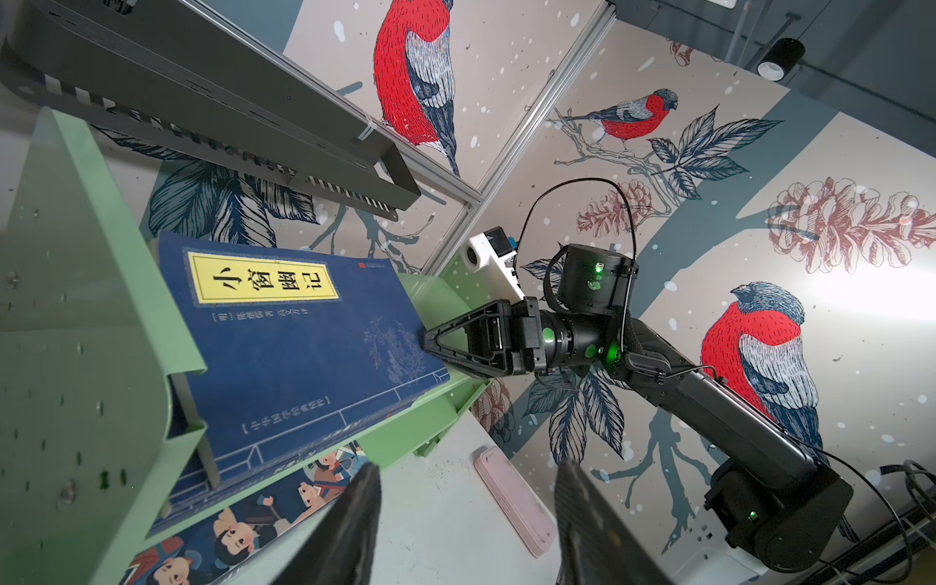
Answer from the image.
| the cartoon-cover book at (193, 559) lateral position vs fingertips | 19.2 cm to the left |
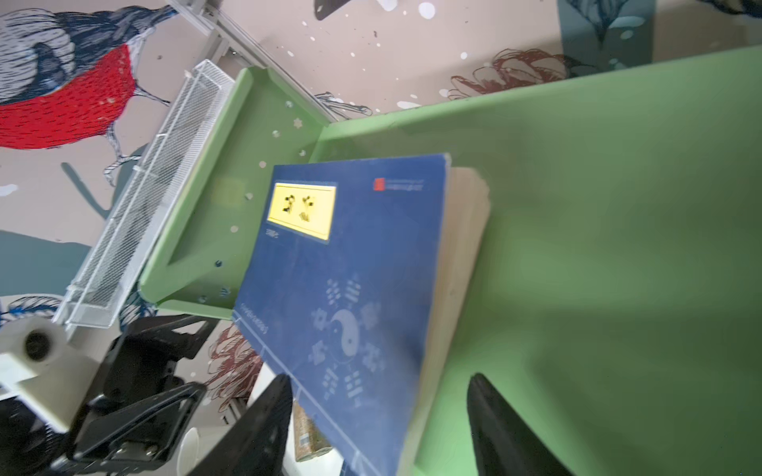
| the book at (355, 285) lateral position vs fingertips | 1.0 cm to the left |
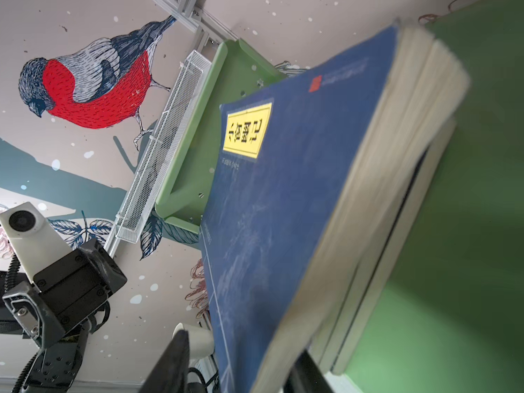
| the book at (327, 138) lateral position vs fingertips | 3.0 cm to the right |
